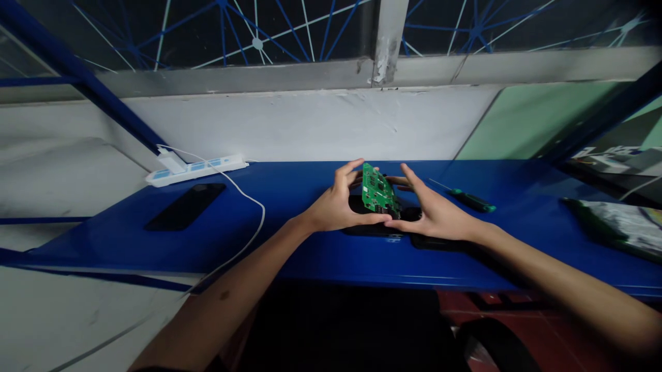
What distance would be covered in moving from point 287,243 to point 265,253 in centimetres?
2.9

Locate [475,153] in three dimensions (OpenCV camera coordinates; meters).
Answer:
(0.415, -0.121, 0.487)

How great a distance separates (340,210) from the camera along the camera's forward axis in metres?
0.223

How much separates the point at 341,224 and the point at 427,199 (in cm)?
13.0

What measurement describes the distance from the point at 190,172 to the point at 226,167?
92 mm

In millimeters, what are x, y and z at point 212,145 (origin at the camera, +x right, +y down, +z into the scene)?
(-392, -157, 504)

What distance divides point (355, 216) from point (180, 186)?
0.510m

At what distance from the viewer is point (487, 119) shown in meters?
0.401

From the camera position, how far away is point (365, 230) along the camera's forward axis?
0.924 feet

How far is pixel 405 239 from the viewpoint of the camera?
0.272 meters

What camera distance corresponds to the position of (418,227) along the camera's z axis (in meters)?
0.225

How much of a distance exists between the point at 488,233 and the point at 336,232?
0.213 m

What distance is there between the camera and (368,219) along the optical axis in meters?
0.216

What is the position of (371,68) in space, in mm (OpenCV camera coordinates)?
(79, -356, 378)

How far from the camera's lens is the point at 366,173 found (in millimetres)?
239

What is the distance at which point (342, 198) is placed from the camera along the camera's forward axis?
0.227m

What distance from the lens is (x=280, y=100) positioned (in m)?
0.381
